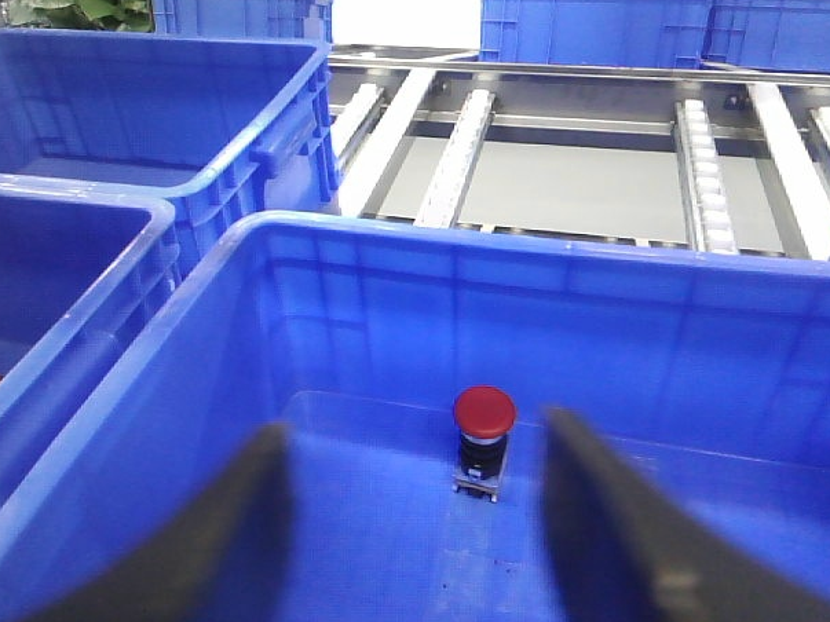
What side-to-side motion aligns the claw with the red button @ 483,406 in inches?
right: 1.8
how far ahead of the gripper tips is the red button @ 483,406 along its axis
(in inches)
10.7
